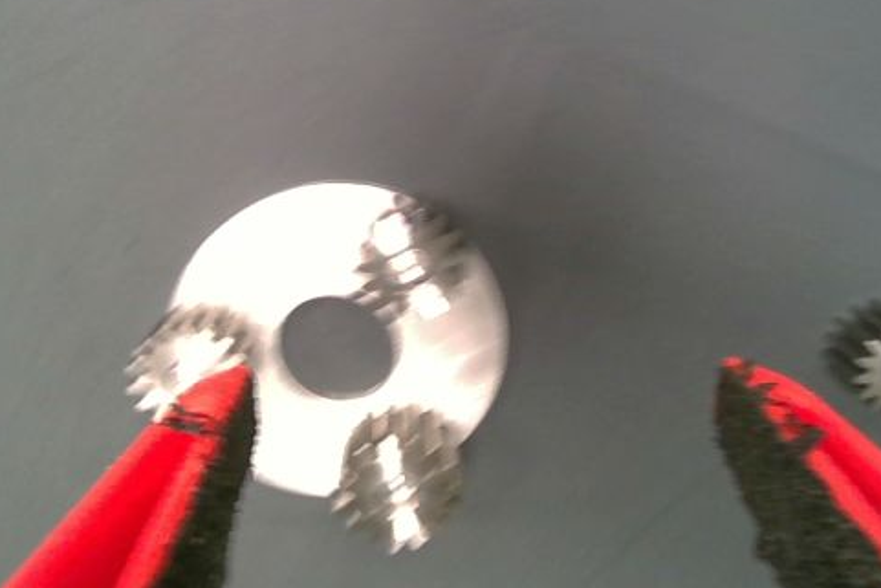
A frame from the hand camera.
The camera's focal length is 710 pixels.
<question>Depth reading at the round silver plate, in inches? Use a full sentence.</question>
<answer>The estimated depth of the round silver plate from the camera is 11 inches.</answer>
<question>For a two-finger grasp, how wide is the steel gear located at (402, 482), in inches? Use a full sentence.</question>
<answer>The true width of the steel gear located at (402, 482) is 2 inches.</answer>
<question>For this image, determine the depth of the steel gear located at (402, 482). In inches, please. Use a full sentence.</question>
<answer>Along the camera's viewing axis, the steel gear located at (402, 482) is 11 inches out.</answer>
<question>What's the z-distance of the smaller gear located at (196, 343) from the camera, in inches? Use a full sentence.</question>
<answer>Measured from the camera, the smaller gear located at (196, 343) is 10 inches away.</answer>
